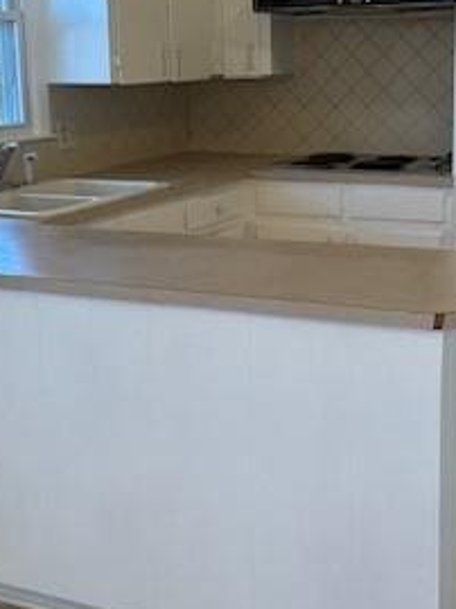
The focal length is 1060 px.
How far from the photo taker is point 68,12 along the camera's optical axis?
4.02m

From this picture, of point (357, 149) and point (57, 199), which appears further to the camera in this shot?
point (357, 149)

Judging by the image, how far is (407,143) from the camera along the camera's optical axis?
4690mm

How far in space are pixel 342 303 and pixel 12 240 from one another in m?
1.13

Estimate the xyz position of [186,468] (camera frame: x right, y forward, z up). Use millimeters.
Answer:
(-93, 2395, -364)

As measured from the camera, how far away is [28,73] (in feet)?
13.3

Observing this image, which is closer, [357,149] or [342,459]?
[342,459]

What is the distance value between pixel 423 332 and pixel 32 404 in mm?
996

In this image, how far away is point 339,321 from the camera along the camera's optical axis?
214cm

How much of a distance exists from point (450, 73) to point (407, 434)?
279cm

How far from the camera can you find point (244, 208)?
4.35 metres

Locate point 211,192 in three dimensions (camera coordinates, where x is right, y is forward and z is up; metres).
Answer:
(-0.07, 4.09, 0.43)

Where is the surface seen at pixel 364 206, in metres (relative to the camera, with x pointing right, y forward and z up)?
(0.55, 4.26, 0.40)

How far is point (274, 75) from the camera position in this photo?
4784mm

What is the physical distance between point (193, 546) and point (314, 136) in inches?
111

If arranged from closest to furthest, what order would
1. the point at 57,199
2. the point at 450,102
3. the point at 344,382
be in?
the point at 344,382, the point at 57,199, the point at 450,102

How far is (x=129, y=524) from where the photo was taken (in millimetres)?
2496

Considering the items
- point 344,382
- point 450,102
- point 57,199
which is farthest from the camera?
point 450,102

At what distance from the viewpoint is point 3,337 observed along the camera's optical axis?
2.56m

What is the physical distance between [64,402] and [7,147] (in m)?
1.58

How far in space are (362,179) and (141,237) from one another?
5.37ft

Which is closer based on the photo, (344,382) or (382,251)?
(344,382)

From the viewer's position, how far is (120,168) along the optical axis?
14.9 ft
